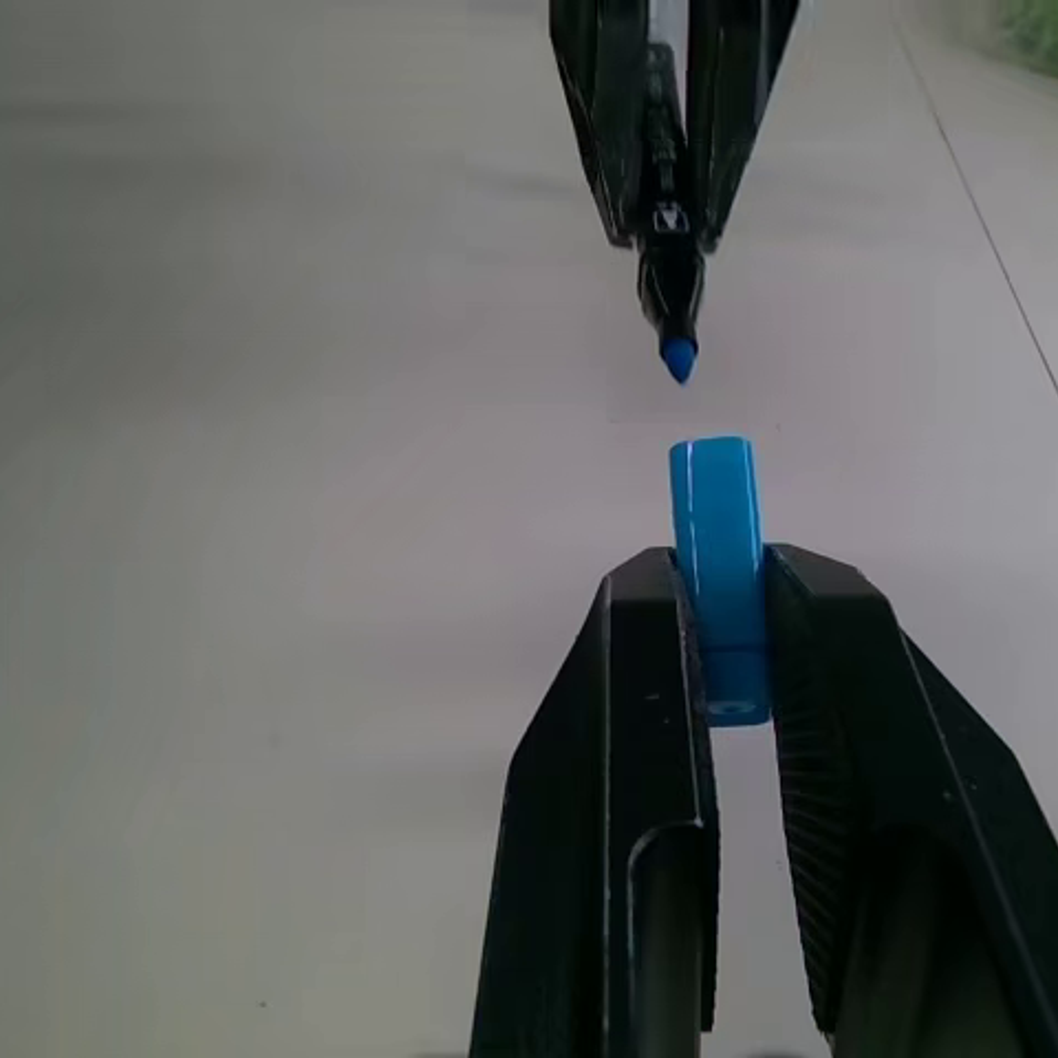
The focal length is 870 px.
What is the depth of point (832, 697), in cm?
6.8
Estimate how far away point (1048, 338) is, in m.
0.347
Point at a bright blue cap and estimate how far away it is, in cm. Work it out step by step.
Location: (715, 519)
Edges: (709, 440), (738, 727)
Size in pixels = √((738 - 709)² + (727 - 440)²) = 288 px
Actual size ≈ 3.2 cm
Distance = focal length · actual size / size in pixels = 870 · 3.2 / 288 = 9.7 cm
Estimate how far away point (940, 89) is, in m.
0.426
